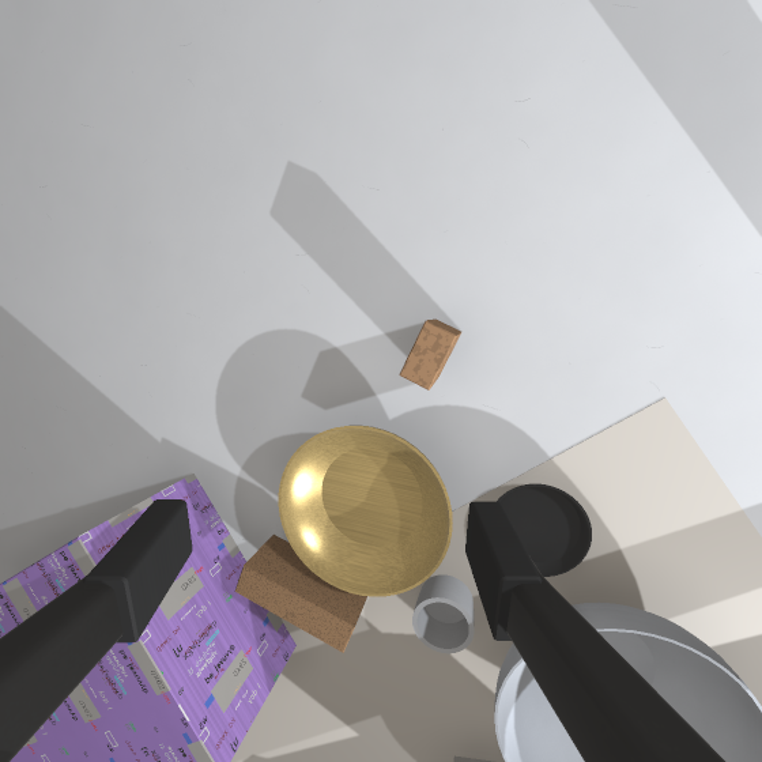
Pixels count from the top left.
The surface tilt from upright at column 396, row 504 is 90 deg.
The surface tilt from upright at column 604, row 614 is 10 deg.
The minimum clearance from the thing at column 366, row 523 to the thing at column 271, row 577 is 11 mm.
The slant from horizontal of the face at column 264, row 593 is 0 deg.
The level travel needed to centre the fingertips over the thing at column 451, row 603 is 154 mm.
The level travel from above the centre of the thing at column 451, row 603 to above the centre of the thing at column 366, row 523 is 95 mm.
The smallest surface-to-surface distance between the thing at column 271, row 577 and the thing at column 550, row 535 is 102 mm.
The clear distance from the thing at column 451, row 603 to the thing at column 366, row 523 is 14 mm.
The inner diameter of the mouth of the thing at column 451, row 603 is 35 mm.
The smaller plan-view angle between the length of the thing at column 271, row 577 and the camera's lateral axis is 21 deg.
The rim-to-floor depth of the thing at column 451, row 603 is 23 mm.
